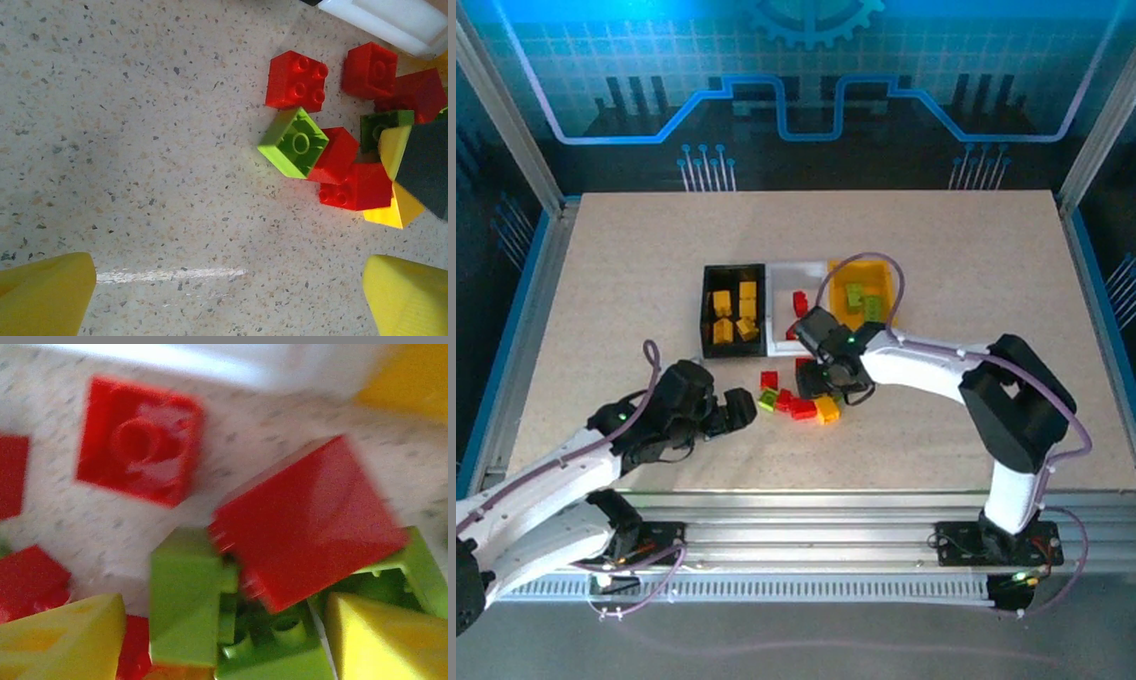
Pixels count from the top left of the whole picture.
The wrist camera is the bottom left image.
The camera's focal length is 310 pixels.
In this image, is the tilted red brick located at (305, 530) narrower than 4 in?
yes
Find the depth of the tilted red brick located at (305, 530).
3.0 in
